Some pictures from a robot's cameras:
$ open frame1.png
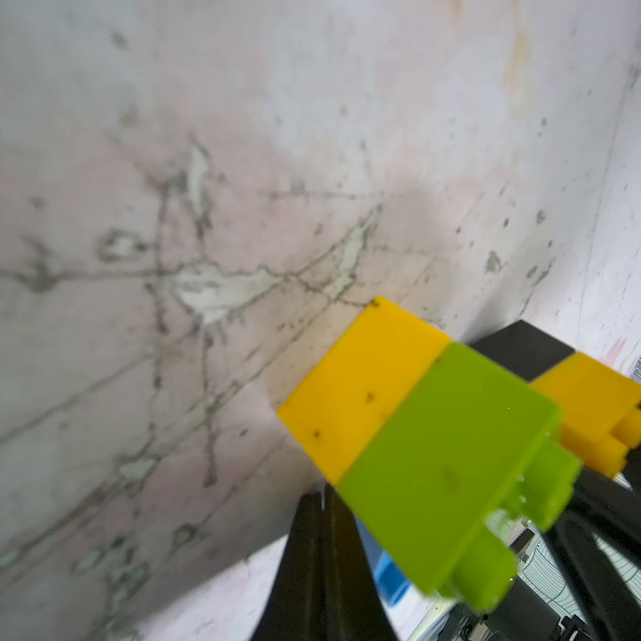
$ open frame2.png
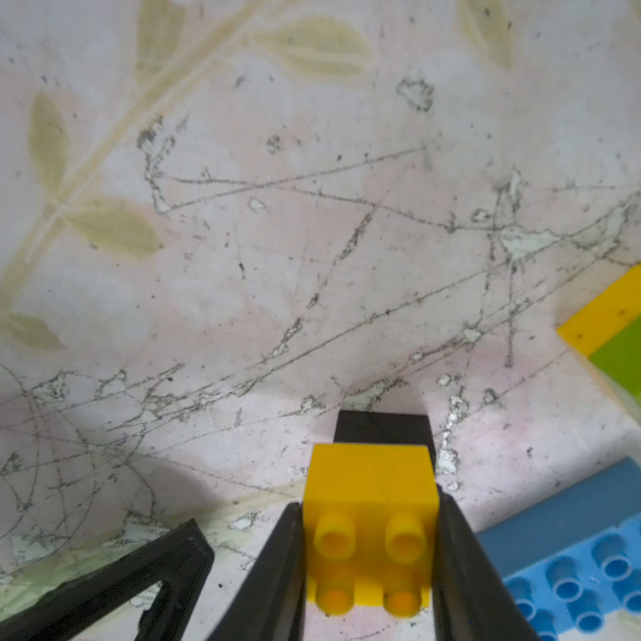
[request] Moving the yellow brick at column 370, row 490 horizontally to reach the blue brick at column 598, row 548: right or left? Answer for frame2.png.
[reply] right
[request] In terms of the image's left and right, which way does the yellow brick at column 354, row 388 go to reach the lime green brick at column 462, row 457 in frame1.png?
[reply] right
